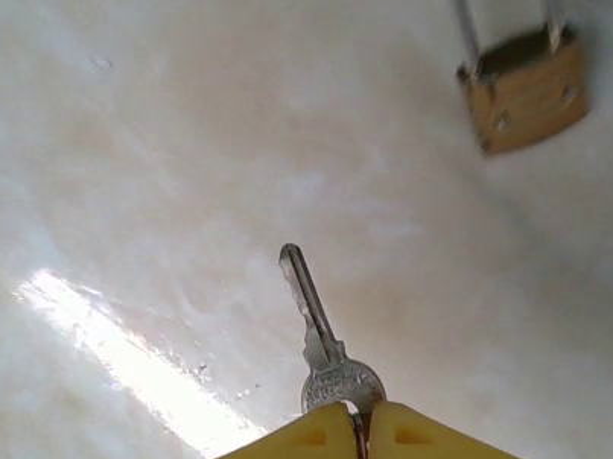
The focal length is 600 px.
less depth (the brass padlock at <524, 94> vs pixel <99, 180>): the brass padlock at <524, 94>
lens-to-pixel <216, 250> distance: 18 cm
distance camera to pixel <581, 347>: 16 cm
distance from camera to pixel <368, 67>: 17 cm
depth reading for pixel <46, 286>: 18 cm
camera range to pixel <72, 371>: 18 cm
